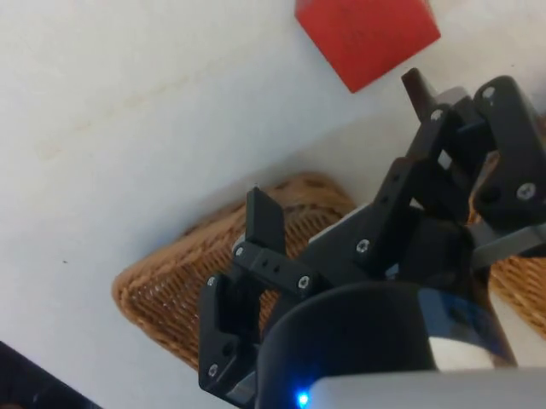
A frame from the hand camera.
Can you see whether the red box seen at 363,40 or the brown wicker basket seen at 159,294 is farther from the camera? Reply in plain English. That's the brown wicker basket.
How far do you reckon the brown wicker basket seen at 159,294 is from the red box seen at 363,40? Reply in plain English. Around 24.8 centimeters, point to point.
